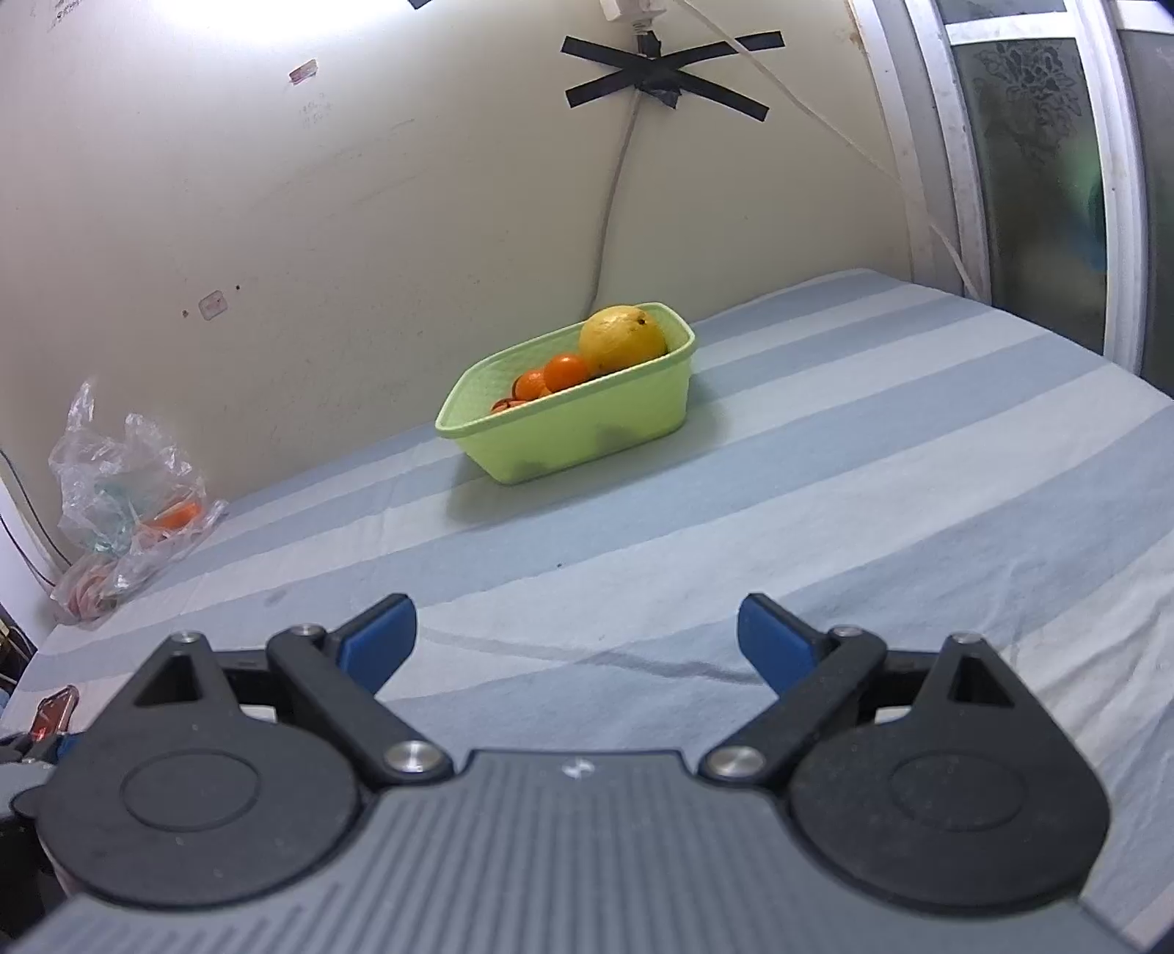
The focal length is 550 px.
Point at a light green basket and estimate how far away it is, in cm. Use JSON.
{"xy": [625, 409], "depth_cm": 32.4}
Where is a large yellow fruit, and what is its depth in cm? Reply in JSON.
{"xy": [621, 336], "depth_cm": 38.4}
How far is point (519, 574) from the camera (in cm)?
27.7
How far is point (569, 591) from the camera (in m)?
0.25
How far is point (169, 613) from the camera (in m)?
0.38
